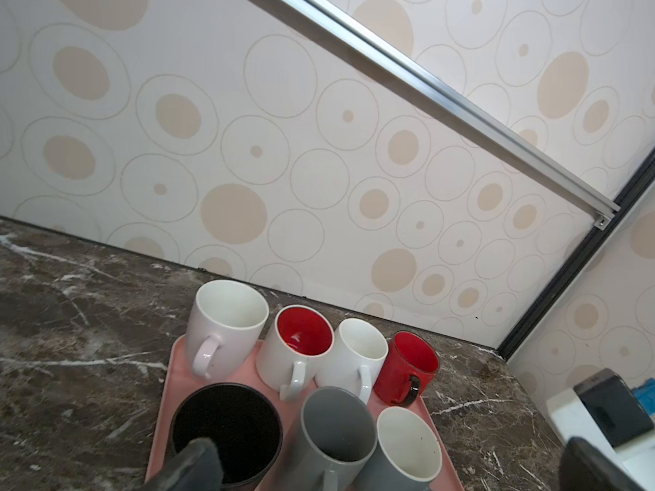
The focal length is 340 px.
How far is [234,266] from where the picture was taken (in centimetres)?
67.3

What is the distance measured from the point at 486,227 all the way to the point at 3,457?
75.2 centimetres

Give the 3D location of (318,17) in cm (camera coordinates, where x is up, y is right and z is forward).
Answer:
(28.3, -0.7, 48.0)

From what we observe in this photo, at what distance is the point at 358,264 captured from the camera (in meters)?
0.712

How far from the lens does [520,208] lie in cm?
69.5

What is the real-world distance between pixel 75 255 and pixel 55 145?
0.145 m

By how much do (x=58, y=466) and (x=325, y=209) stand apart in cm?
46.3

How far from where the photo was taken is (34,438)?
0.338 meters

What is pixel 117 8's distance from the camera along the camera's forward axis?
1.615ft

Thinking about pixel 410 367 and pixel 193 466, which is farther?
pixel 410 367

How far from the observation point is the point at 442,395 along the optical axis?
1.966 feet

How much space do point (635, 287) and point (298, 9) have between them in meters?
0.808

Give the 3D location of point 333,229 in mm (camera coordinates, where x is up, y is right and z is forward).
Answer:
(26, 17, 671)

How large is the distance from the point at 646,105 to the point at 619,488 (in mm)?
869

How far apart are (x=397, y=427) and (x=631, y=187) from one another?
0.755 meters

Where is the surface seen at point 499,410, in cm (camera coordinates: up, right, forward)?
(-31.3, 34.9, 62.6)

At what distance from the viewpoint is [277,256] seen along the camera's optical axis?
2.228ft

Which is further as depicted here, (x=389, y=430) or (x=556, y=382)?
(x=556, y=382)

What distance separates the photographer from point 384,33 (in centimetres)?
52.2

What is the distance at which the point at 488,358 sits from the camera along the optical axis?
2.554 feet

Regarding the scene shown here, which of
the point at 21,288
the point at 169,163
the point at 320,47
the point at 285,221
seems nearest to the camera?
the point at 21,288

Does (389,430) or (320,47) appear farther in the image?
(320,47)

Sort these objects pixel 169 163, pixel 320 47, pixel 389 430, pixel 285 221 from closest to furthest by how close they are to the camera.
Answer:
pixel 389 430
pixel 320 47
pixel 169 163
pixel 285 221
